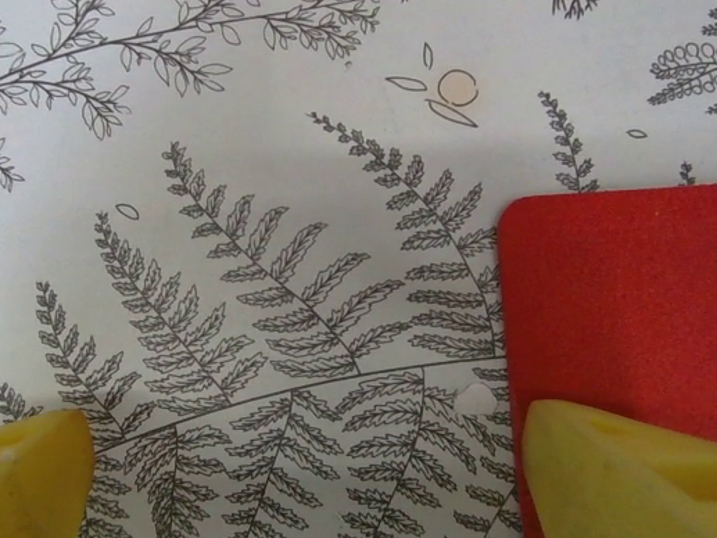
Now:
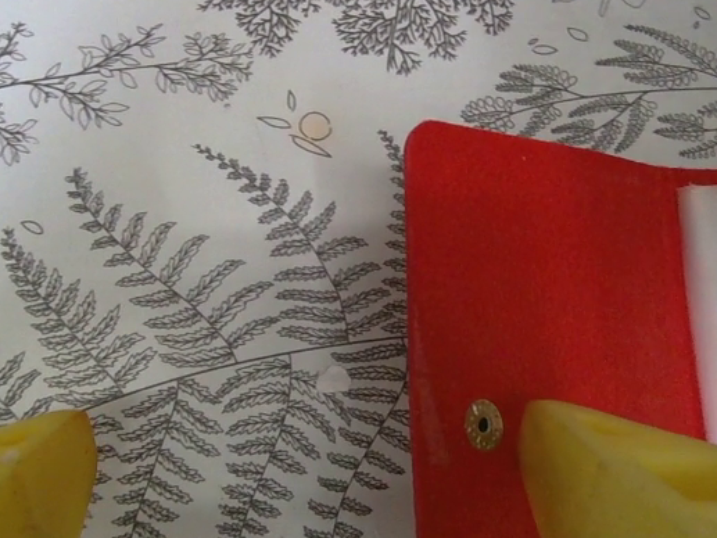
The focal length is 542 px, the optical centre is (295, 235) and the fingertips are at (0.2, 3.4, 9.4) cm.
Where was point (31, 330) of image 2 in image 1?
[130, 328]
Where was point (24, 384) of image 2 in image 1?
[124, 387]
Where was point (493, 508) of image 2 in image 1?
out of view
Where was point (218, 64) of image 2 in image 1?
[337, 12]
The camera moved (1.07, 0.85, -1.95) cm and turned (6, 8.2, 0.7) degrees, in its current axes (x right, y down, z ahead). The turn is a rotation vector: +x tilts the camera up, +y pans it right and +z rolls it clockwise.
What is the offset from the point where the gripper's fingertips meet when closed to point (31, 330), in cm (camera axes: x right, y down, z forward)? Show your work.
In image 1: (130, 328)
Lens distortion: small
Corrected for the turn = (130, 328) rotated by (-6, -8.2, -0.7) degrees = (37, 398)
Disparity in y = 398 − 330 = 68 px
Pixels from centre = 398 − 235 = 163 px
Depth = (focal length × move down − pixels from centre × move ahead) / disparity = (542 × 0.85 − 163 × (-1.95)) / 68 = (460.7 − (-317.85)) / 68 = 778.55 / 68 = 11.4 cm
Right of the camera = (x − centre x) × depth / focal length = (31 − 295) × 11.4 / 542 = -5.6 cm
Down from the camera = (y − centre y) × depth / focal length = (330 − 235) × 11.4 / 542 = 2.0 cm
Offset = (right, down, depth) − fingertips = (-5.6, 2.0, 11.4) − (0.2, 3.4, 9.4) = (-5.8, -1.4, 2.0) cm
If I closed now, would that point be between the fingertips? no
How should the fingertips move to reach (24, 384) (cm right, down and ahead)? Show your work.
In image 1: (124, 387)
Lens distortion: small
Corrected for the turn = (124, 387) rotated by (-6, -8.2, -0.7) degrees = (28, 464)
Disparity in y = 464 − 384 = 80 px
Pixels from centre = 464 − 235 = 229 px
Depth = (focal length × move down − pixels from centre × move ahead) / disparity = (542 × 0.85 − 229 × (-1.95)) / 80 = (460.7 − (-446.55)) / 80 = 907.25 / 80 = 11.3 cm
Right of the camera = (x − centre x) × depth / focal length = (24 − 295) × 11.3 / 542 = -5.7 cm
Down from the camera = (y − centre y) × depth / focal length = (384 − 235) × 11.3 / 542 = 3.1 cm
Offset = (right, down, depth) − fingertips = (-5.7, 3.1, 11.3) − (0.2, 3.4, 9.4) = (-5.9, -0.3, 1.9) cm
If I closed now, would that point be between the fingertips? no
